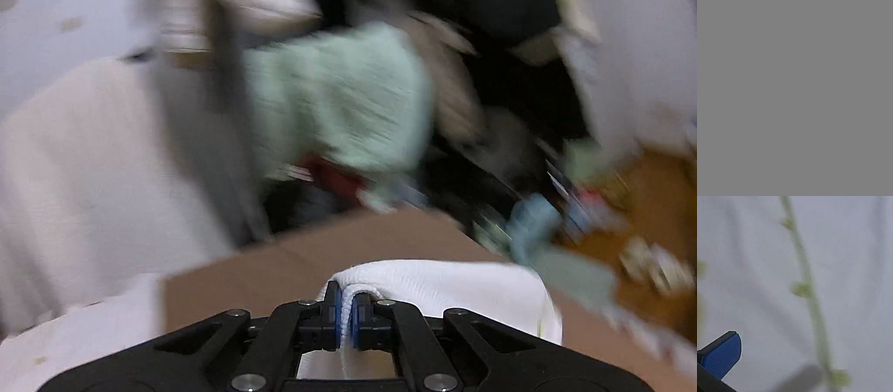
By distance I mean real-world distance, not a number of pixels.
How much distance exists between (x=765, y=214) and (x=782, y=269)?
3.93 inches

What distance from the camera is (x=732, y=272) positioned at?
277 millimetres

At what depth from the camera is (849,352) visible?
0.725 feet

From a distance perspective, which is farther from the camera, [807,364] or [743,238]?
[743,238]

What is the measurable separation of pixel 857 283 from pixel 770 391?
0.140 metres

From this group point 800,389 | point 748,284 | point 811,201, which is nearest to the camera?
point 800,389

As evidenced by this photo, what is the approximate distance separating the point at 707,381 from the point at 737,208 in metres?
0.308

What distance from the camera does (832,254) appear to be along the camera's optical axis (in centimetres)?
29.1

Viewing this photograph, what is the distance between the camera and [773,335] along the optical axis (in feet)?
0.761

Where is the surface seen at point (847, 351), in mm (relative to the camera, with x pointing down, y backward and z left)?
(51, -221, -45)

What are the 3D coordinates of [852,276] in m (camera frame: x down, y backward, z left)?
(-0.018, -0.272, -0.061)

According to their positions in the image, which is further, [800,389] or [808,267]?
[808,267]

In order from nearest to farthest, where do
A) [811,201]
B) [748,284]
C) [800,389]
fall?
[800,389] < [748,284] < [811,201]

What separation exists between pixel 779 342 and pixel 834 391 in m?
0.065

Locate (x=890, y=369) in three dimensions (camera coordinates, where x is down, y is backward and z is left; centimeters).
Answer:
(6.7, -21.0, -8.2)

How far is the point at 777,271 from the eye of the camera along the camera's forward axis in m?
0.277

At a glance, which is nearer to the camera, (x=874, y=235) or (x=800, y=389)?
(x=800, y=389)

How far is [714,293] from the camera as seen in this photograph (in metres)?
0.261

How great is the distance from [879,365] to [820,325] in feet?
0.214

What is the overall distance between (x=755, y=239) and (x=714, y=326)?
12.2 cm

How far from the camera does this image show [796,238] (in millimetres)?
306

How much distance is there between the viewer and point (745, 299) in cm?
25.5

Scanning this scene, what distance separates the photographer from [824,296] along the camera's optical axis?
0.842 ft
